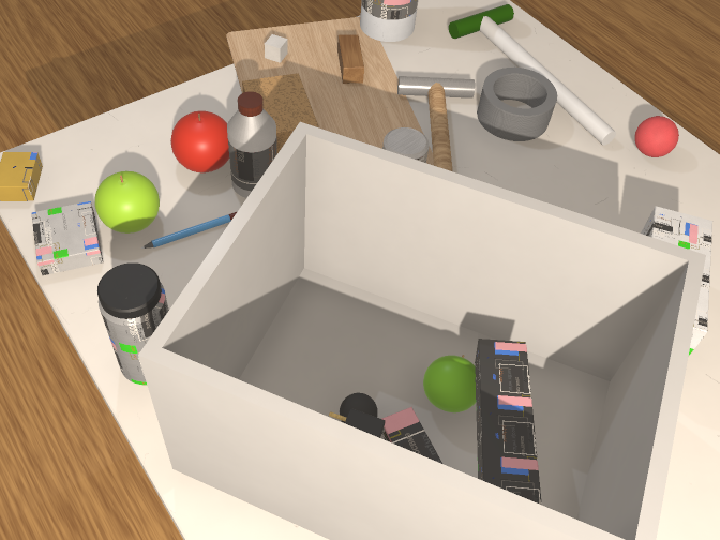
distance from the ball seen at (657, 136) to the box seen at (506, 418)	54.0 centimetres.
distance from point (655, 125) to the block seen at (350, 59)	43.6 centimetres.
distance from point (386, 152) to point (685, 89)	192.5 centimetres.
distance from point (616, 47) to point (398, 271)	191.6 centimetres.
